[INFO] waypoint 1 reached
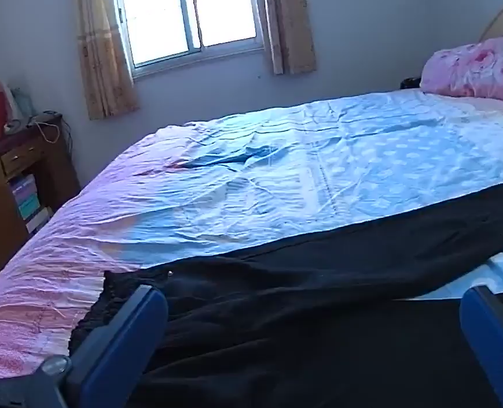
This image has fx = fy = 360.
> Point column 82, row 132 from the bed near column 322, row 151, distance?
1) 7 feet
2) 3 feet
1
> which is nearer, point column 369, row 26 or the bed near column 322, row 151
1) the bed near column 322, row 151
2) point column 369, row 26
1
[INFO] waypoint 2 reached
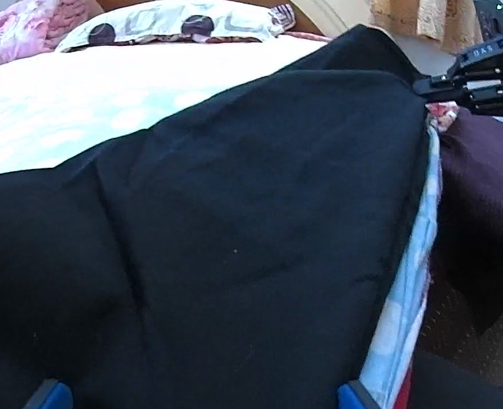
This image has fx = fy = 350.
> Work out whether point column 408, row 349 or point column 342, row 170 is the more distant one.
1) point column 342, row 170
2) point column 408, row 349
1
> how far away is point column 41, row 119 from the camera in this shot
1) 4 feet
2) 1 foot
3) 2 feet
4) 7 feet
2
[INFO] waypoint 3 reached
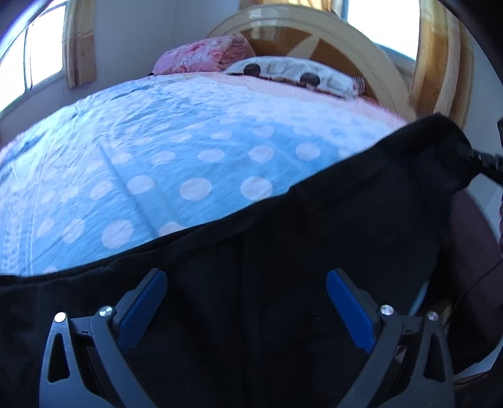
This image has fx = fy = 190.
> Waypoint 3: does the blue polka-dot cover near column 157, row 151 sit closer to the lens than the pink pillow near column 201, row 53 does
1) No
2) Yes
2
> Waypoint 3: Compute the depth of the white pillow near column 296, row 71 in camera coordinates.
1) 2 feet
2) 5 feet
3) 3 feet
1
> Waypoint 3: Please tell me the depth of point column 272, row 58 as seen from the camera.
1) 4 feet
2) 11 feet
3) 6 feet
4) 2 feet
4
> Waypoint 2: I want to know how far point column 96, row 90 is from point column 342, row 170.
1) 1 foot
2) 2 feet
1
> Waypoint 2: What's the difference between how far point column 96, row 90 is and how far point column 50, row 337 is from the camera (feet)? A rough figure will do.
1 foot
